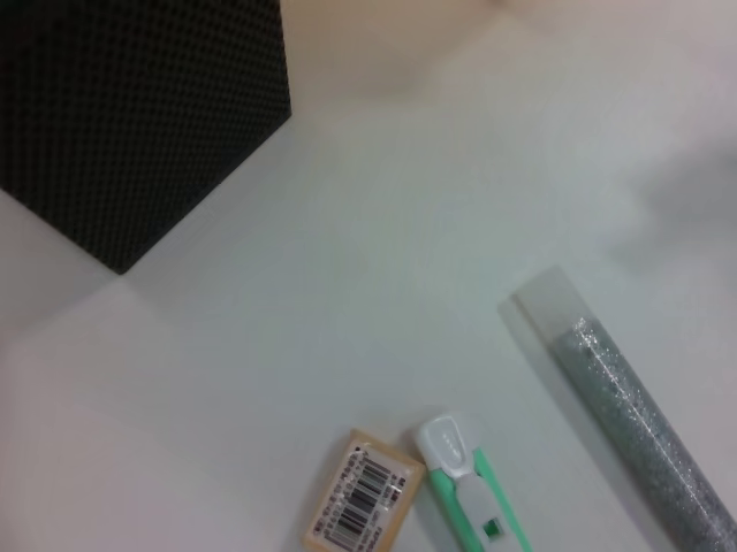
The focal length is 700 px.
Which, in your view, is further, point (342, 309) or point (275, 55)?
point (342, 309)

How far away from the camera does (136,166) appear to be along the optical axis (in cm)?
16.3

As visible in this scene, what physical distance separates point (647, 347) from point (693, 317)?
17 mm

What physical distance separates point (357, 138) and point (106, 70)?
0.324ft

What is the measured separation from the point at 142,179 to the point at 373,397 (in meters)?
0.09

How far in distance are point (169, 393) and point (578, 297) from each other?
0.399ft

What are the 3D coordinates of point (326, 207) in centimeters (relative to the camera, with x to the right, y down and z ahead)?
(-1.0, -2.2, 21.1)

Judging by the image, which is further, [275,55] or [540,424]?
[540,424]

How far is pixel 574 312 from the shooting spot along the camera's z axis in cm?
20.8

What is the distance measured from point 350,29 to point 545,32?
62 millimetres

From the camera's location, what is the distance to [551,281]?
8.25 inches

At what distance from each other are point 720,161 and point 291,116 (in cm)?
13.4

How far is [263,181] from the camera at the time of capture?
21.2cm

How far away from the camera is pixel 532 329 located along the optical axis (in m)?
0.21

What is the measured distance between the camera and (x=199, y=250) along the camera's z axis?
206 millimetres

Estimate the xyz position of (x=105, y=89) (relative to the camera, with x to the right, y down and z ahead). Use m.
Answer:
(-0.048, -0.036, 0.132)

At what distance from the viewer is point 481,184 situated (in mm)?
215

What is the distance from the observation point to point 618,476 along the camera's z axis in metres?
0.20

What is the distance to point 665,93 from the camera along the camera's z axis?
0.737 ft

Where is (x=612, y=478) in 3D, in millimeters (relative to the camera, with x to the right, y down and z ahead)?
(70, 56, 199)

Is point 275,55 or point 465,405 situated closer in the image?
point 275,55
